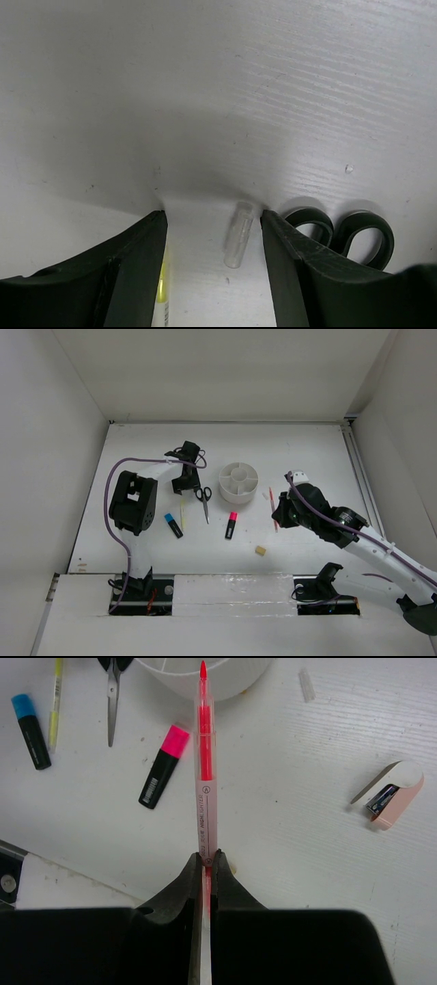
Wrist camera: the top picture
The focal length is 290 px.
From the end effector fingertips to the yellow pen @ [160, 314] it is 0.083 meters.
